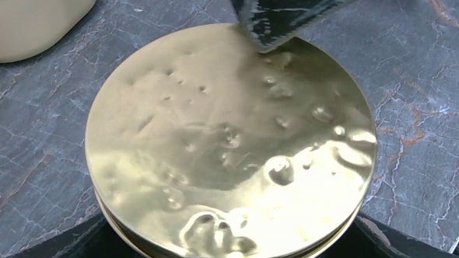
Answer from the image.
**Question:** The gold lid located at (231, 139) closer than 1.6 inches to the fingertips? Write 1 for yes and 0 for no.
**Answer:** 0

